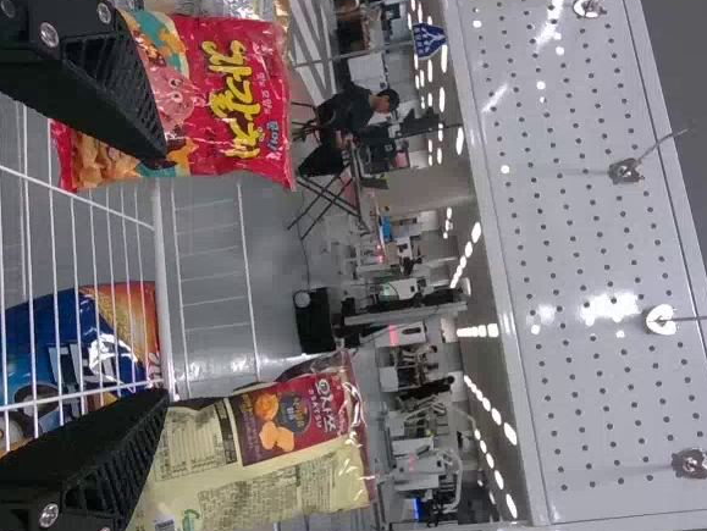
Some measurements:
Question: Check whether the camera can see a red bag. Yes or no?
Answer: yes

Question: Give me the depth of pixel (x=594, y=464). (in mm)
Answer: 428

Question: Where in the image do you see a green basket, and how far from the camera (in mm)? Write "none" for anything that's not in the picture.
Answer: none

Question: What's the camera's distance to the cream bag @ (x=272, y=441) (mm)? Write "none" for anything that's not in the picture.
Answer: 416

